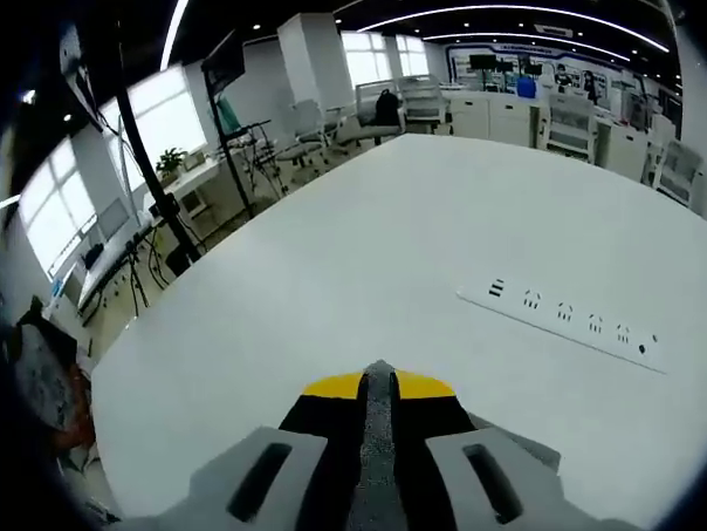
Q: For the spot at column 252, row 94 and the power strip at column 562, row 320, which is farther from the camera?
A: The more distant is the spot at column 252, row 94.
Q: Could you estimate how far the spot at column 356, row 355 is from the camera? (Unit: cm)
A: I'd say 22.4 cm.
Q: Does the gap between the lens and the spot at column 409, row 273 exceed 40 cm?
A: No.
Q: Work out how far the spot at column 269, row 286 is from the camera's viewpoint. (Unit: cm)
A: 33.0 cm or so.
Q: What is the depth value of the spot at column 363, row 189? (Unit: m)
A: 0.494 m.
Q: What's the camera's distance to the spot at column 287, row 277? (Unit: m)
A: About 0.336 m.
